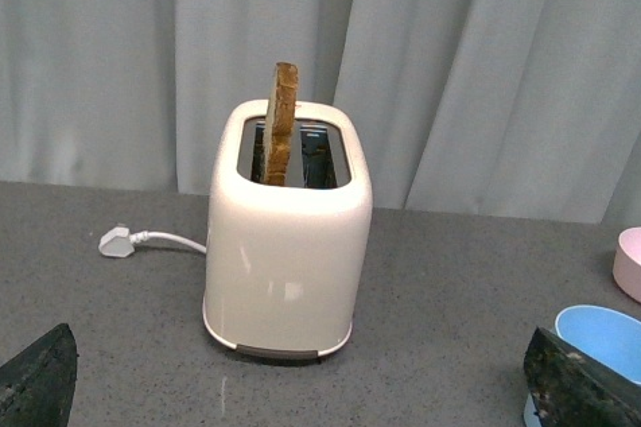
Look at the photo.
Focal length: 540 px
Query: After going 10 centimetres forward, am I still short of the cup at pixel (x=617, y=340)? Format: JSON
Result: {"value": true}
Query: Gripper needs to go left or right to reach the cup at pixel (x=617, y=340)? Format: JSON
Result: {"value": "right"}
